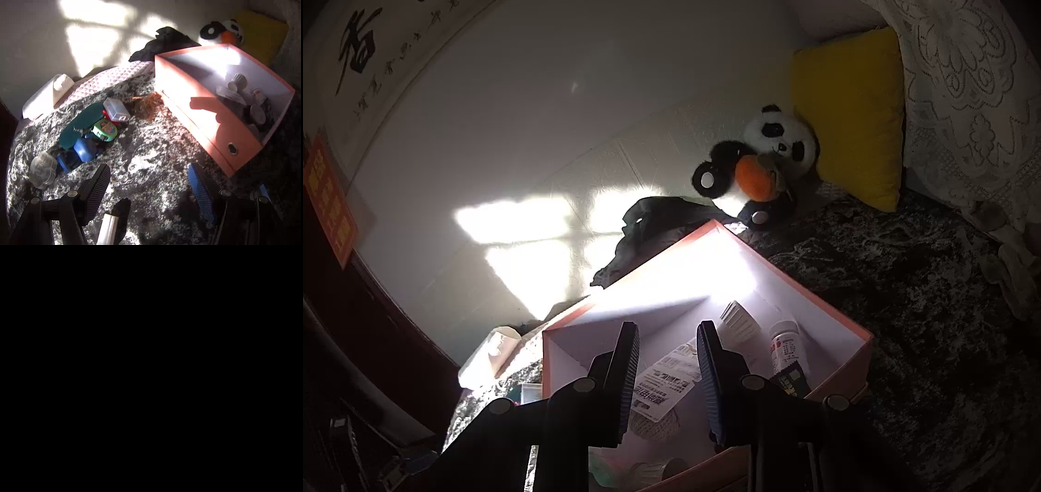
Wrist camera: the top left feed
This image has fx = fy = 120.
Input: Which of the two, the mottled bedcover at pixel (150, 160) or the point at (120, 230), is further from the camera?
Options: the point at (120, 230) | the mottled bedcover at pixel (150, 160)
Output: the mottled bedcover at pixel (150, 160)
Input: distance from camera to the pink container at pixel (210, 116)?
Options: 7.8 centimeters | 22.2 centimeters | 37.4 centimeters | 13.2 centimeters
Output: 22.2 centimeters
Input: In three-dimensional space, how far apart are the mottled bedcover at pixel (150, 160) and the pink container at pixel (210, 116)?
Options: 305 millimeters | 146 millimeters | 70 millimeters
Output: 146 millimeters
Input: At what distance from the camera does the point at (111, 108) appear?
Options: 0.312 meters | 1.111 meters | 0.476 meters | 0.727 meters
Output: 0.312 meters
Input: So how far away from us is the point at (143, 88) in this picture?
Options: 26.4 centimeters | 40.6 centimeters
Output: 40.6 centimeters
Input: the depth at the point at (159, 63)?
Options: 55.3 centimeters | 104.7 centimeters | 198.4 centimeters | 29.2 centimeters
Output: 29.2 centimeters
